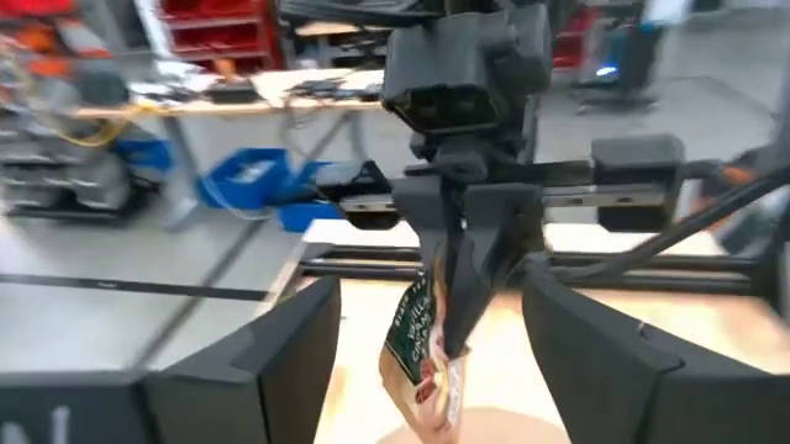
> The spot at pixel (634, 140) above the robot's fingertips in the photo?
Yes.
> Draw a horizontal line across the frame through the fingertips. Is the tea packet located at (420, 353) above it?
No.
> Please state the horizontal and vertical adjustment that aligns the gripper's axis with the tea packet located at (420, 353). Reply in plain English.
Aligning the claw with the tea packet located at (420, 353) in the end effector's frame takes 0.1 cm to the left and 5.0 cm down.
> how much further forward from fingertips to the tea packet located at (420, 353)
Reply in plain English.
The forward distance from the fingertips along the tool axis to the tea packet located at (420, 353) is 4.0 cm.
